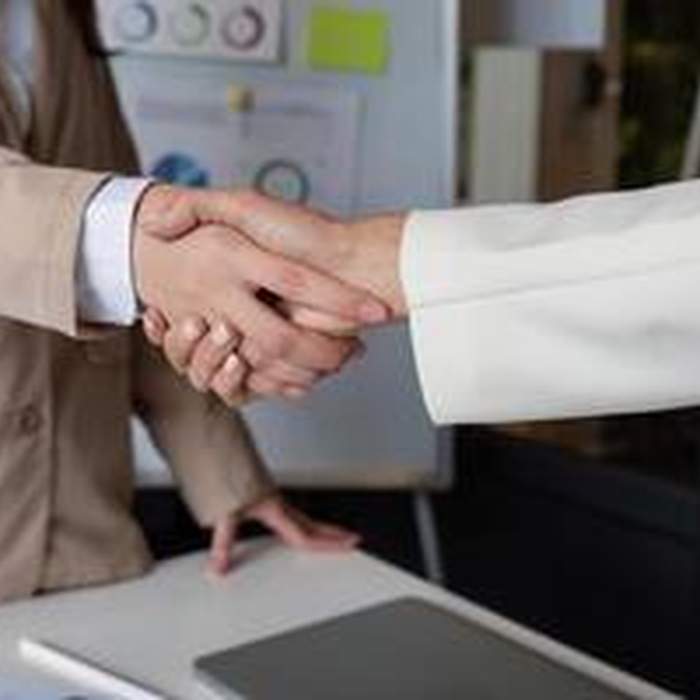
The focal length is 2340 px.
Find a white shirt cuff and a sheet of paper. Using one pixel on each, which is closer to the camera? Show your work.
White shirt cuff: at (110, 253), depth ≈ 160.7 cm
Sheet of paper: at (250, 138), depth ≈ 289.9 cm
Comparison: 160.7 < 289.9
Closer: white shirt cuff
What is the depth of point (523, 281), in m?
1.347
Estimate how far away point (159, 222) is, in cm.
161.2
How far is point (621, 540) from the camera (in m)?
3.218
